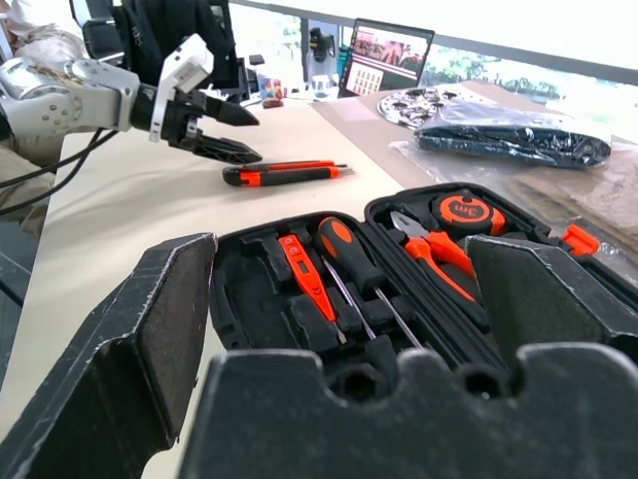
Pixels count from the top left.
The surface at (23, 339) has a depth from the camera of 12 in.
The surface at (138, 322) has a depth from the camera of 2 in.
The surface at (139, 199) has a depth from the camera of 18 in.
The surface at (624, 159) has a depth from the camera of 19 in.
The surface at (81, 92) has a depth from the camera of 15 in.
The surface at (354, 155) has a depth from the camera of 22 in.
